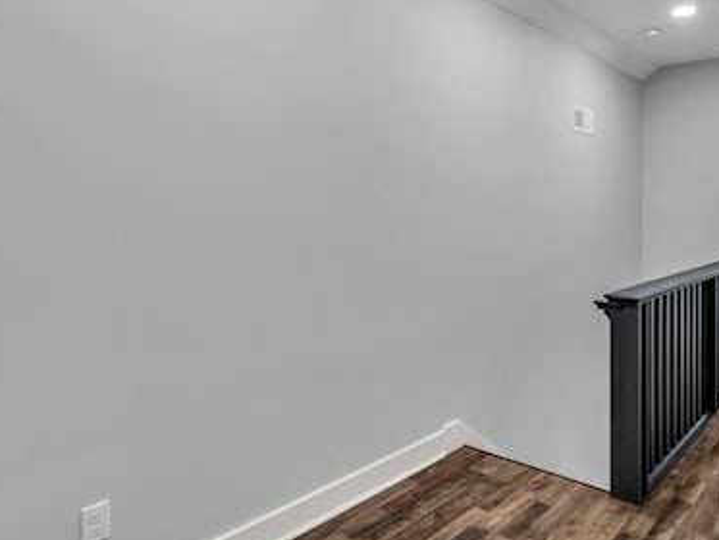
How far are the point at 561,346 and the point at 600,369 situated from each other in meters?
0.70

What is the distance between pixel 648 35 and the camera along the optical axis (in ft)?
13.0

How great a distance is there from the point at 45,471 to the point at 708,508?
8.01ft

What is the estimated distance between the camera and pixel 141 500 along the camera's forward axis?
2055 millimetres

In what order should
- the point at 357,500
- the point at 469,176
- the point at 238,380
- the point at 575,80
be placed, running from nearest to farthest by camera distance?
the point at 238,380, the point at 357,500, the point at 469,176, the point at 575,80

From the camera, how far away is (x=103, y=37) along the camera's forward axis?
1.86 meters

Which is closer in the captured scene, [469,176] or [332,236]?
[332,236]

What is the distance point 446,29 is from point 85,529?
259 cm

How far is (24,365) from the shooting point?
71.2 inches

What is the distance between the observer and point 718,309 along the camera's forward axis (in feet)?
11.2

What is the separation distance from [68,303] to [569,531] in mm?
1951

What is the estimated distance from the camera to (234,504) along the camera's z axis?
2.28m

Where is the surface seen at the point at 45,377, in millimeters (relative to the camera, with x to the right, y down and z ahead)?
(-867, 293, 1846)

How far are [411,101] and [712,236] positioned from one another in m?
3.40

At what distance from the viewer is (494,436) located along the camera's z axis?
3.42 meters

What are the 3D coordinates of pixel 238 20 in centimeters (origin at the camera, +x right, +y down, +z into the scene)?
(-43, -91, 216)

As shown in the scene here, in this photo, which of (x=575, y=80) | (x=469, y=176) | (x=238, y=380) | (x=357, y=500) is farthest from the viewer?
(x=575, y=80)

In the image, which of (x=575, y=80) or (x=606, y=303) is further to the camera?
(x=575, y=80)

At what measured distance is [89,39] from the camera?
72.4 inches

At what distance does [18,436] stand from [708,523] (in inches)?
95.7

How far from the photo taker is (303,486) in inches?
97.5

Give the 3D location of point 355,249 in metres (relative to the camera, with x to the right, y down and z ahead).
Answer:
(0.00, -0.09, 2.60)

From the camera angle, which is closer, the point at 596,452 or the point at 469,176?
the point at 469,176
